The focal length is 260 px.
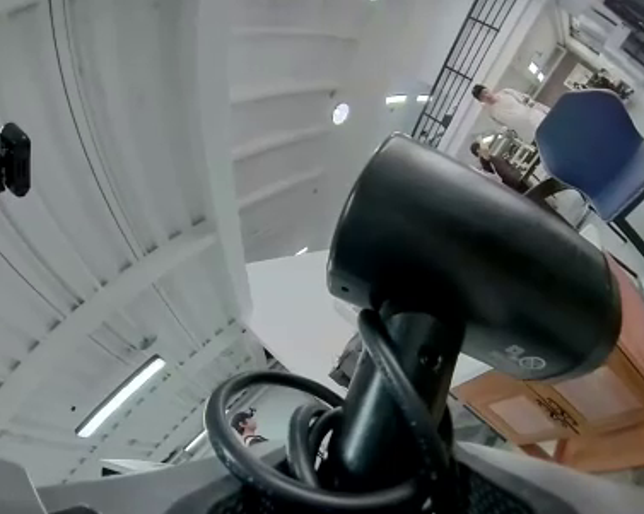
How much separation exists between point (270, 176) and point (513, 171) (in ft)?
18.335

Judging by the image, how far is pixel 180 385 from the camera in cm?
342.0

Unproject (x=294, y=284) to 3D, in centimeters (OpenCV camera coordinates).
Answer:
(-47.6, 45.8, 448.9)

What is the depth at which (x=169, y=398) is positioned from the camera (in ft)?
11.247

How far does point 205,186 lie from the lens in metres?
1.944

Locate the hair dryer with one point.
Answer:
(487, 272)

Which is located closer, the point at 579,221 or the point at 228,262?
the point at 579,221

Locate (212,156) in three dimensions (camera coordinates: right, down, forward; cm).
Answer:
(-73.8, -68.7, 174.1)

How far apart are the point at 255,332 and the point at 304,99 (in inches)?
216.89

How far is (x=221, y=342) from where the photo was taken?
11.814 ft

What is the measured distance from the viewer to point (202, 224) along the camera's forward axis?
2292mm

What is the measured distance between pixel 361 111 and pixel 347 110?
1290 mm

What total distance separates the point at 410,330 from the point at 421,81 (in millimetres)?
7600

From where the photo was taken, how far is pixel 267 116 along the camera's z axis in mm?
5750

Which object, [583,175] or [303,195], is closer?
[583,175]

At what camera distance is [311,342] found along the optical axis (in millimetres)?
3561

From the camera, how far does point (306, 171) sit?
777.3 cm

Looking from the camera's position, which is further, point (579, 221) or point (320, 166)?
point (320, 166)
